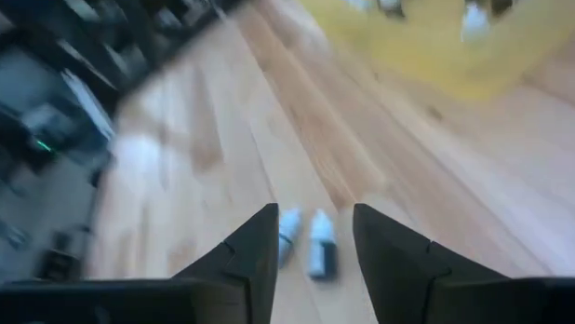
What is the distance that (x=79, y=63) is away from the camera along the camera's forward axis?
0.62 m

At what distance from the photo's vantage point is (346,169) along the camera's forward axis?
0.25 metres

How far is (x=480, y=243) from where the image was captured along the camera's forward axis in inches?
6.62

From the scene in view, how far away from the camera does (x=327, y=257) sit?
0.649ft

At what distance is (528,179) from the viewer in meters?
0.17

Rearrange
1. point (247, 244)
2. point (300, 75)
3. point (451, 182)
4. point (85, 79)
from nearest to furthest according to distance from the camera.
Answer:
point (247, 244), point (451, 182), point (300, 75), point (85, 79)

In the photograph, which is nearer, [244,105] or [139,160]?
[244,105]

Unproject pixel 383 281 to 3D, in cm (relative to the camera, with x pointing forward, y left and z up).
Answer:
(8.0, -2.6, -3.2)

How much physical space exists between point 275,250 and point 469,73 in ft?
0.57

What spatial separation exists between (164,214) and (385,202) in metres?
0.26

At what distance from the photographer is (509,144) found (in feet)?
0.62

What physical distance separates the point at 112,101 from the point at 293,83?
0.50 m

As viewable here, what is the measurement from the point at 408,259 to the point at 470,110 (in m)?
0.19

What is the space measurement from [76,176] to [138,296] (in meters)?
0.69

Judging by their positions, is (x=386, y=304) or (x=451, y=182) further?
(x=451, y=182)

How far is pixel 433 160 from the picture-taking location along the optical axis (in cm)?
21.0

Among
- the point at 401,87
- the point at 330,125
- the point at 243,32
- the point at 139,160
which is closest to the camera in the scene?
the point at 401,87

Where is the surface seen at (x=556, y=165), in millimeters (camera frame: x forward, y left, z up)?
(168, -152, -2)

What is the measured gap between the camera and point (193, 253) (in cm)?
29.0

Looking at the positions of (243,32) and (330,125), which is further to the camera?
(243,32)

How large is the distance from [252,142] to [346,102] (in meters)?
0.11

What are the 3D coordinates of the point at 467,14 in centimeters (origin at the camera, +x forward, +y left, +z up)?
(20.3, -12.2, 10.0)

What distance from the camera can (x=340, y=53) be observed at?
33.6cm
